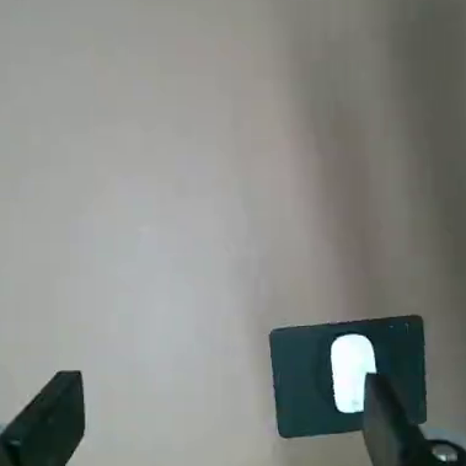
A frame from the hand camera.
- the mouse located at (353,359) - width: 5.8 centimetres
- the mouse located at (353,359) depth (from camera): 64.0 centimetres
